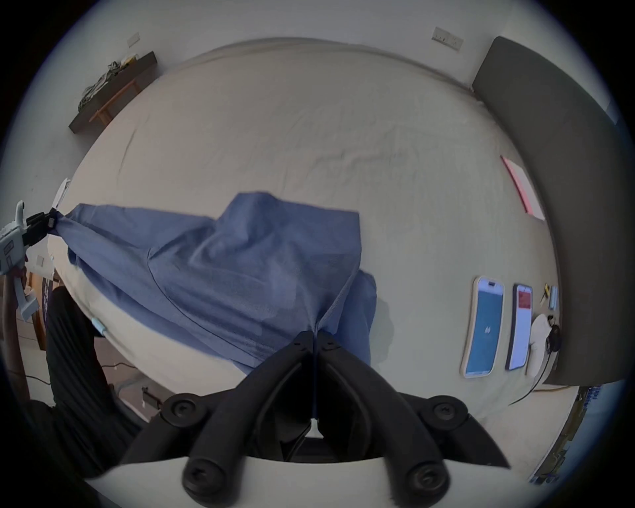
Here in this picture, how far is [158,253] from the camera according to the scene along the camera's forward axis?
20.4cm

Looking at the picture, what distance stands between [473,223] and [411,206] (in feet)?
0.44

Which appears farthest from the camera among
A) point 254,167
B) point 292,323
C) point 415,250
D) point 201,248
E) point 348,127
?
point 348,127

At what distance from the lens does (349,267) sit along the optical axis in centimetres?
21.2

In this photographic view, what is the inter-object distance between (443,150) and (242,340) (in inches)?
19.25

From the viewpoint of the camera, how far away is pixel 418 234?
23.8 centimetres

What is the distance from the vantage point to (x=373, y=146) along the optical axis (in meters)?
0.28

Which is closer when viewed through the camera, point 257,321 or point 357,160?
point 257,321

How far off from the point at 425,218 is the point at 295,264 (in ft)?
0.66

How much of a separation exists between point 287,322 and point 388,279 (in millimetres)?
129

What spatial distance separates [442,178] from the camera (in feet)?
0.90

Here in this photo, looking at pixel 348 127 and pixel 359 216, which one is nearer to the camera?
pixel 359 216

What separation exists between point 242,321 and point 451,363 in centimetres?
27.9

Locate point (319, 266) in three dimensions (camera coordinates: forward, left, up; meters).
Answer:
(0.210, -0.003, -0.014)

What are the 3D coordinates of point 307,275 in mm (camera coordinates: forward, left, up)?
(203, 11, -24)

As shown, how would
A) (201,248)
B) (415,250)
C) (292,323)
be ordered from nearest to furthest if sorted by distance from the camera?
(292,323) → (201,248) → (415,250)

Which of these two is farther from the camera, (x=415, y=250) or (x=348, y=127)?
(x=348, y=127)

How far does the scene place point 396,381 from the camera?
181 millimetres

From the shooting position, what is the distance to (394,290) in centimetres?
21.4

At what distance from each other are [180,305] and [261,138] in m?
0.29

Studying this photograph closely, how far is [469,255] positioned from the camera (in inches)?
9.20

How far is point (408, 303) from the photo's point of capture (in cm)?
21.0

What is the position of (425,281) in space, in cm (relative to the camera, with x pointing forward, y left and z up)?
(21.9, -14.2, -3.6)
